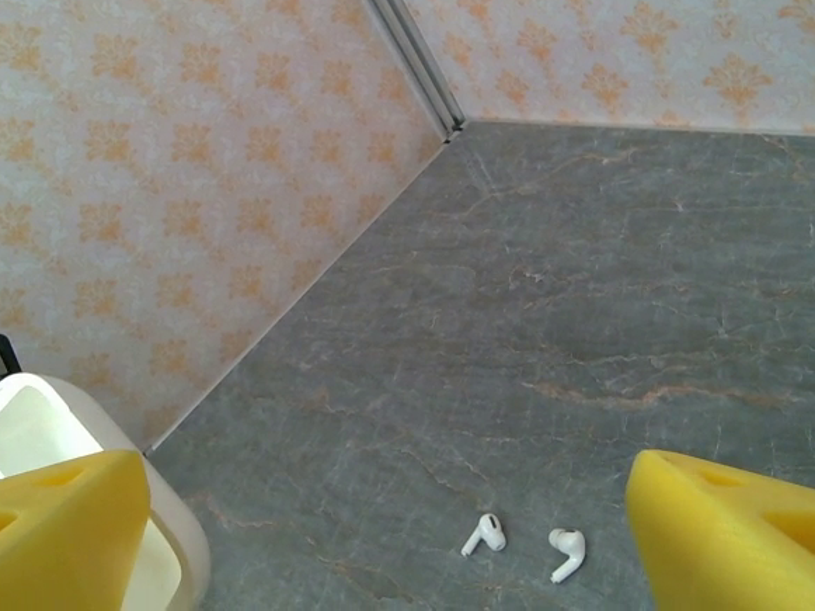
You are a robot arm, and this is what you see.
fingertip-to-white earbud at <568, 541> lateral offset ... right 11.1 cm
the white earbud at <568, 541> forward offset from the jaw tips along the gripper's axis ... 15.8 cm
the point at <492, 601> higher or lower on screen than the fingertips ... lower
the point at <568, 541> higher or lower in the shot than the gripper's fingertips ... lower
